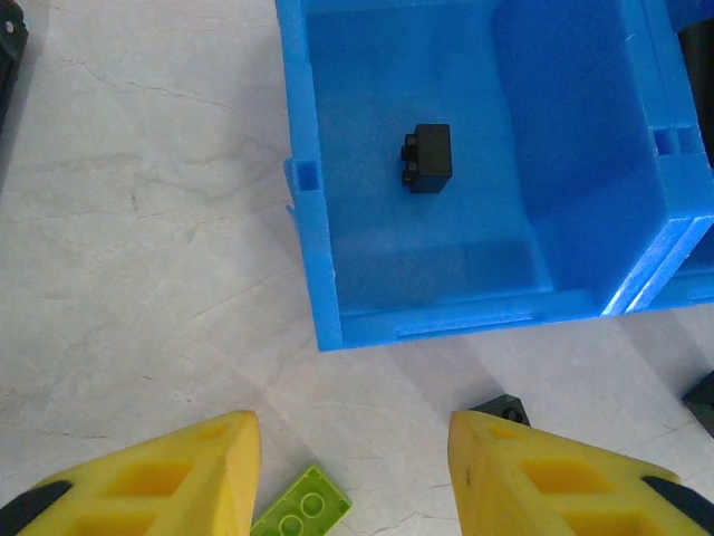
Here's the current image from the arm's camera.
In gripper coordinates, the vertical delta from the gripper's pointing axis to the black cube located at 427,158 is 2.0cm up.
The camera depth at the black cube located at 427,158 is 25.0cm.
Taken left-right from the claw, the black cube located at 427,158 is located 4.4cm right.
